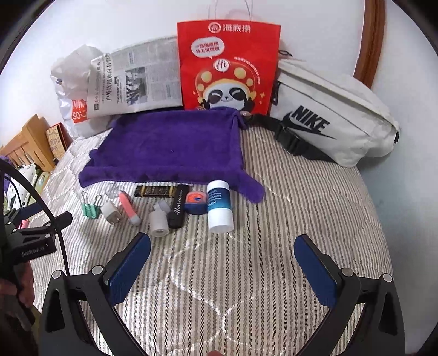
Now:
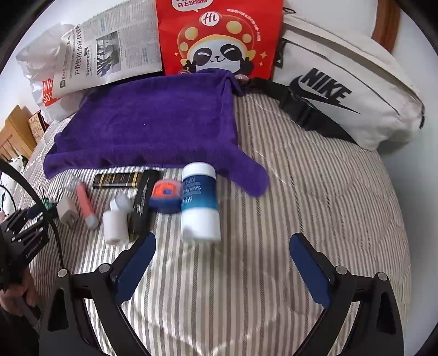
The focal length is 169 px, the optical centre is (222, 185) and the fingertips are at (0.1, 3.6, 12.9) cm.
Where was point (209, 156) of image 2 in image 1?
[224, 176]
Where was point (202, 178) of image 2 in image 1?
[221, 190]
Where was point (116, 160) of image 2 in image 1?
[157, 176]
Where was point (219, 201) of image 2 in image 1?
[232, 206]
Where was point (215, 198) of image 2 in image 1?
[229, 203]
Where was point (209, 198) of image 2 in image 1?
[226, 202]
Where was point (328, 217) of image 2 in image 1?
[307, 217]
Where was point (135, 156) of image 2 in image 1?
[171, 174]
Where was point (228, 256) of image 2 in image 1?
[238, 240]
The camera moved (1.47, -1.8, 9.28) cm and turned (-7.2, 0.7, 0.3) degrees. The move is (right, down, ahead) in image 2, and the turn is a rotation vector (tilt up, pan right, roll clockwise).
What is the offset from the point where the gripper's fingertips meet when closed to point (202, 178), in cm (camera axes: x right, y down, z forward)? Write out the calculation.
In image 1: (221, 190)
Lens distortion: small
With the camera's turn undone = (221, 190) rotated by (7.2, -0.7, -0.3) degrees = (219, 169)
Shift in x = 219 − 202 = 17 px
Pixels from centre = 219 − 222 = -3 px
Depth = (focal length × move right − pixels from centre × move ahead) / shift = (169 × 1.47 − (-3) × 9.28) / 17 = (248.43 − (-27.84)) / 17 = 276.27 / 17 = 16.3 cm
Right of the camera = (x − centre x) × depth / focal length = (202 − 222) × 16.3 / 169 = -1.9 cm
Down from the camera = (y − centre y) × depth / focal length = (178 − 185) × 16.3 / 169 = -0.7 cm
Offset = (right, down, depth) − fingertips = (-1.9, -0.7, 16.3) − (0.1, 3.6, 12.9) = (-2.0, -4.3, 3.4) cm
Would the fingertips close on that exact spot? no
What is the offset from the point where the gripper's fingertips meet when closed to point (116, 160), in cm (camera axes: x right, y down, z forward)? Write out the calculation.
In image 1: (157, 176)
Lens distortion: too large to triangulate
Estimated depth ≈ 18.2 cm
Right of the camera ≈ -13.5 cm
Down from the camera ≈ -3.3 cm
Offset = (right, down, depth) − fingertips = (-13.5, -3.3, 18.2) − (0.1, 3.6, 12.9) = (-13.6, -6.9, 5.3) cm
Would the fingertips close on that exact spot? no
